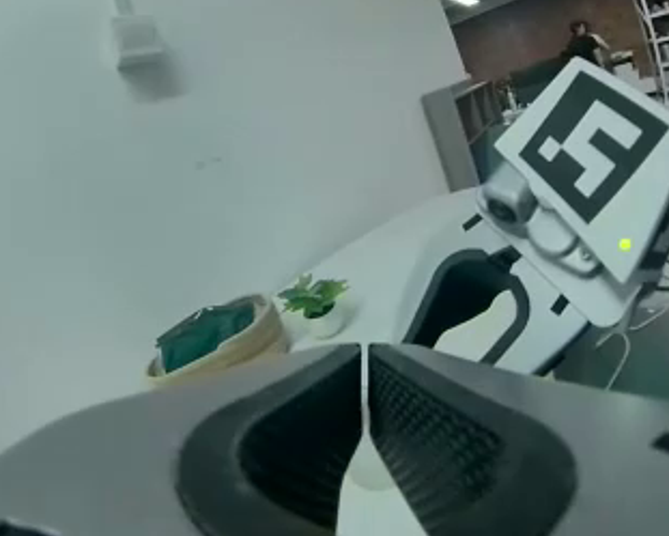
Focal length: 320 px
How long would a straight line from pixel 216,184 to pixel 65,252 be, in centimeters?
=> 31.3
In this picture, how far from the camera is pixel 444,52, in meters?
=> 1.591
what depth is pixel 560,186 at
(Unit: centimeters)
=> 11.7
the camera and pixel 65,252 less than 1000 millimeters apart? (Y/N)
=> Y
